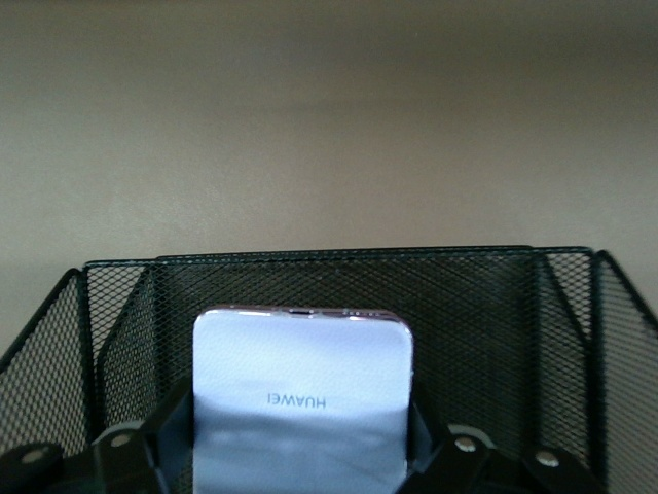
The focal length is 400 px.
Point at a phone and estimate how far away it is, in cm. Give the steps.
Position in the image: (302, 390)
Endpoints: (194, 399), (409, 399)
Size in pixels = 409 - 194 = 215 px
Real size ≈ 7.4 cm
Distance from the camera = focal length * real size / size in pixels = 400 * 7.4 / 215 = 13.8 cm
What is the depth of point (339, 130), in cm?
25.5
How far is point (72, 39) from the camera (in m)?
0.263
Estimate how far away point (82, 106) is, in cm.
26.2
